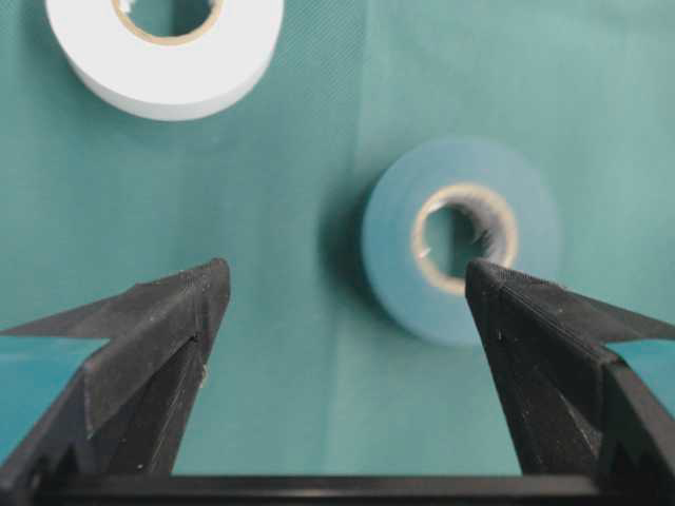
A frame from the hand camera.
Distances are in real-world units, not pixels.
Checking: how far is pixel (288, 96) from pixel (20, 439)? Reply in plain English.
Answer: From pixel (288, 96) to pixel (20, 439) it is 6.9 inches.
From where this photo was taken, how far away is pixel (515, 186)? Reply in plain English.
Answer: In this image, the depth of pixel (515, 186) is roughly 9.3 inches.
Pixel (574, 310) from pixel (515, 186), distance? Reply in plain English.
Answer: From pixel (574, 310) to pixel (515, 186) it is 4.9 inches.
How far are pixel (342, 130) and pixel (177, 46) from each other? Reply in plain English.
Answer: The distance separating pixel (342, 130) and pixel (177, 46) is roughly 2.5 inches.
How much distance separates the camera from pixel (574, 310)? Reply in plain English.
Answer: The range from the camera to pixel (574, 310) is 4.6 inches.
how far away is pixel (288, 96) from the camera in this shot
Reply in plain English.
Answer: In camera coordinates, pixel (288, 96) has a depth of 9.5 inches.
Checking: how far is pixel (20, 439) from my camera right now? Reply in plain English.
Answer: The distance from the camera to pixel (20, 439) is 3.5 inches.
